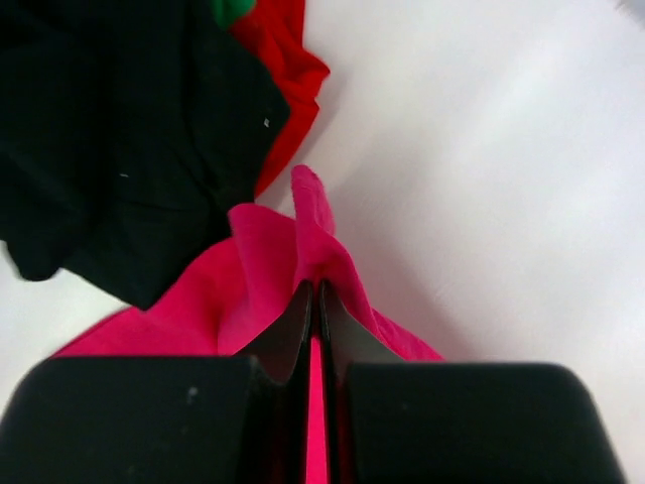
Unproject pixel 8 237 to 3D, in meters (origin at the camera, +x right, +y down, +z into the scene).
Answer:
(-0.189, -0.004, 0.235)

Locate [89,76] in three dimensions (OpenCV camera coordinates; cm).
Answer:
(-11.8, -8.5, 19.7)

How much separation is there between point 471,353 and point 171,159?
0.29 metres

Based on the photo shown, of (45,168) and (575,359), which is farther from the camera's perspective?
(575,359)

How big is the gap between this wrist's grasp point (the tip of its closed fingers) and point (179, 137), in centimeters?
13.8

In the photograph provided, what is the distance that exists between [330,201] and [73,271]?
0.20 metres

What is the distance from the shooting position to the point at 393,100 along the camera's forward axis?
1.007 ft

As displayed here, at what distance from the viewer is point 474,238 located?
32.7cm

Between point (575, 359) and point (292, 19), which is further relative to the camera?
point (575, 359)

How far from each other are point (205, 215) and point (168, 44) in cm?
10.3

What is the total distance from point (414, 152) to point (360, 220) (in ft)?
0.23

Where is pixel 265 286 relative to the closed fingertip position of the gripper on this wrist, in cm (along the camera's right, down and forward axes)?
(-2.0, -0.1, 0.8)

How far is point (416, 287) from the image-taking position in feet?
1.11

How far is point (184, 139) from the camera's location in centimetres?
23.0

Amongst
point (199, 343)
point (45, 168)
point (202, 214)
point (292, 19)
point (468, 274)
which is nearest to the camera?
point (45, 168)

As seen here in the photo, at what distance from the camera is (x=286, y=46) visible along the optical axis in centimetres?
27.1

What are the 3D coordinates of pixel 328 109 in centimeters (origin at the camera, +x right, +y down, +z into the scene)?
(0.4, -10.6, 31.0)

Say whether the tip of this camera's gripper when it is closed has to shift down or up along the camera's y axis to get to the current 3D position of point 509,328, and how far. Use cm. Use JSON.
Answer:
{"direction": "down", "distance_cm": 5.5}

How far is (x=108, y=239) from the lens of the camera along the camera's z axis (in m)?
0.25

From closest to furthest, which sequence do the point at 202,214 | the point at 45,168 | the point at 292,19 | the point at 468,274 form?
the point at 45,168 → the point at 202,214 → the point at 292,19 → the point at 468,274

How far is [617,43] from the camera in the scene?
0.29 meters

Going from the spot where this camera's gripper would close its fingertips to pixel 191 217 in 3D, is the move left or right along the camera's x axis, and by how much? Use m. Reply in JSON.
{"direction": "left", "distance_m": 0.083}

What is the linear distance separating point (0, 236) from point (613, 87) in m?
0.44

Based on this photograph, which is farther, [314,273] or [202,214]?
[202,214]

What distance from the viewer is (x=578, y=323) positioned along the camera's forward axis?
339 mm

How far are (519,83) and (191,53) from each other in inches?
9.46

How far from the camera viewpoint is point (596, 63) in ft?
0.98
